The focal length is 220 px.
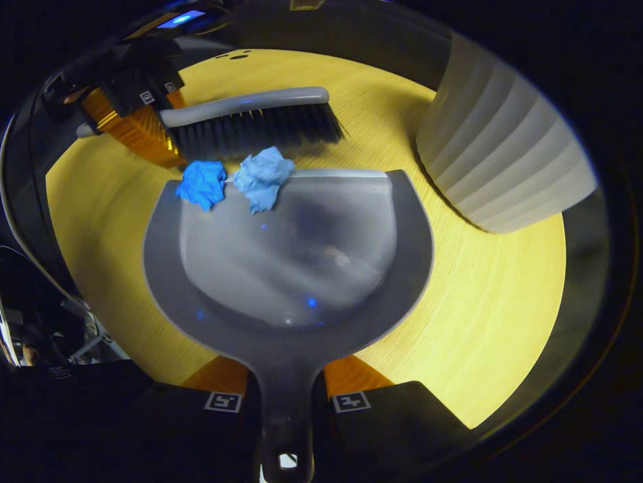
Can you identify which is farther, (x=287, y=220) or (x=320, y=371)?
(x=287, y=220)

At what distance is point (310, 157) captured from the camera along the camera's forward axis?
0.640 feet

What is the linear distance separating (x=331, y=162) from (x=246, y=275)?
0.465 ft

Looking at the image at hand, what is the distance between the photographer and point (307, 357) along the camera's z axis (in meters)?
0.097

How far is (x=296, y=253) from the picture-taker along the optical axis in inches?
5.65

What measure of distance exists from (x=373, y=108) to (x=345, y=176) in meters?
0.187

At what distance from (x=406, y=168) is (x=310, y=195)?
12.4cm

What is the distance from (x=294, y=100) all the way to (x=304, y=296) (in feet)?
0.473

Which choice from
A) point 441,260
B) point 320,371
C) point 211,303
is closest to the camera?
point 320,371

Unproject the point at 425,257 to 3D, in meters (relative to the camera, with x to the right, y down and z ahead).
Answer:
(0.068, 0.011, 0.126)

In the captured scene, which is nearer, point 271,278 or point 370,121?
point 271,278

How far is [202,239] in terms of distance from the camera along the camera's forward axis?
13.9cm

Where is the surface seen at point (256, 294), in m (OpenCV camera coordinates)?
(-0.042, 0.040, 0.134)

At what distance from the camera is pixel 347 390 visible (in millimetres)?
68

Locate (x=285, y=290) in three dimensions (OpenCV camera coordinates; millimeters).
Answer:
(-23, 37, 136)

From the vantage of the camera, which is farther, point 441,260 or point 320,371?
point 441,260

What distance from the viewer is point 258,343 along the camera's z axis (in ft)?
0.346

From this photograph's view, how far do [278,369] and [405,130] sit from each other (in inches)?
12.08

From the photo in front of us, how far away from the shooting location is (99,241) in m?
0.141

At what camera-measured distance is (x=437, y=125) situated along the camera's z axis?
0.138 meters

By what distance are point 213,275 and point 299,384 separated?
100 millimetres

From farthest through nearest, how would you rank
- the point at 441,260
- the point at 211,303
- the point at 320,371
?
the point at 441,260
the point at 211,303
the point at 320,371

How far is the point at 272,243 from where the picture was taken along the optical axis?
14.4 cm
